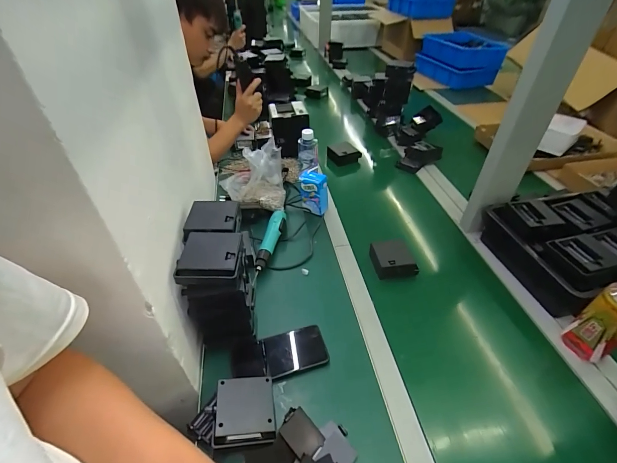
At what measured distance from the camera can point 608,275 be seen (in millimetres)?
604

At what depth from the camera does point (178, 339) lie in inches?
19.28

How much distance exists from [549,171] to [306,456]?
1.151 meters

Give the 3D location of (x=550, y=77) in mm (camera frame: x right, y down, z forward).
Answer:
(447, -283, 597)

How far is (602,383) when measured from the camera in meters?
0.556

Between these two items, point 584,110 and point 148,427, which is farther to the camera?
point 584,110

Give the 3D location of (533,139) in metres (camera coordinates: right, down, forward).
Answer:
(0.476, -0.196, 0.685)

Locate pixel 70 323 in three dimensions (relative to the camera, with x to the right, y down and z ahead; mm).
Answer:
(-207, 80, 282)

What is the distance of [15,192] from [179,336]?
0.300m

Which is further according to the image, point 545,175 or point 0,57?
point 545,175

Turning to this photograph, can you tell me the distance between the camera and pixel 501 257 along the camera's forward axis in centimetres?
79.4

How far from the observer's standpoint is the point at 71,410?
0.292 meters

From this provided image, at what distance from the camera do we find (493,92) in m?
1.952

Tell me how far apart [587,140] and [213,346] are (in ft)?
4.865

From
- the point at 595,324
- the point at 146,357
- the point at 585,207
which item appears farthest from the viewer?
the point at 585,207

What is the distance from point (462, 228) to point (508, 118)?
11.67 inches

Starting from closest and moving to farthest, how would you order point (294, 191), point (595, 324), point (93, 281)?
point (93, 281) < point (595, 324) < point (294, 191)

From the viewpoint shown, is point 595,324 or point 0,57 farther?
point 595,324

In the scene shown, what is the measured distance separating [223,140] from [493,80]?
1.623 meters

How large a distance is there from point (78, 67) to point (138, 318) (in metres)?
0.399

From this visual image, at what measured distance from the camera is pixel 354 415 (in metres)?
0.522

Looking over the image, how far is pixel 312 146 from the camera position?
0.929 m

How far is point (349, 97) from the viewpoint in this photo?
180.7 cm
